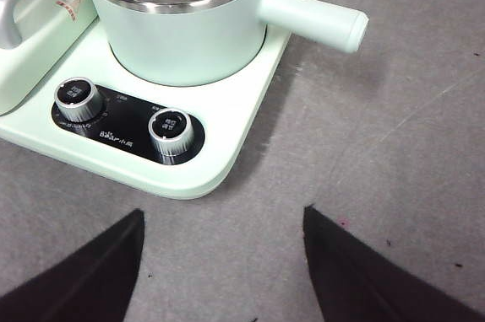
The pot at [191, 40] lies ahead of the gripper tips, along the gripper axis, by 8 inches.
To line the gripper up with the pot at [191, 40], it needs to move 1 inch left.
